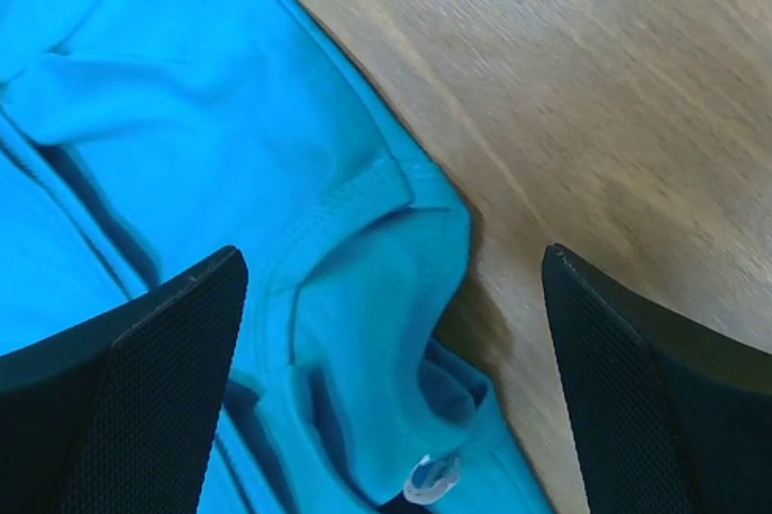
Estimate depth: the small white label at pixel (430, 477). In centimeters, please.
The camera is 18cm from the small white label at pixel (430, 477).

